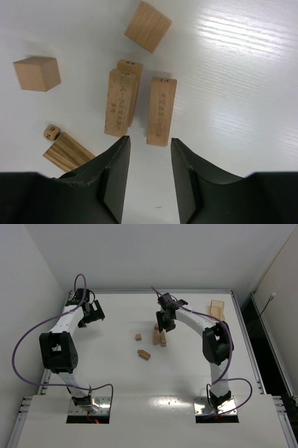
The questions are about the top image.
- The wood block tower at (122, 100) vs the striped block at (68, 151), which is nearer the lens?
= wood block tower
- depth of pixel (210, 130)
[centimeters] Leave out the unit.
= 22.4
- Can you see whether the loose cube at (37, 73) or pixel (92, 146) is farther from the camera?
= pixel (92, 146)
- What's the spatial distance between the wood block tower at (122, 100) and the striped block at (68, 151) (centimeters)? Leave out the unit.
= 11.6
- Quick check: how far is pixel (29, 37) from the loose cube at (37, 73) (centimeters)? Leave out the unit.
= 4.8
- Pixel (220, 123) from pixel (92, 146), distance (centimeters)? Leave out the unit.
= 17.7
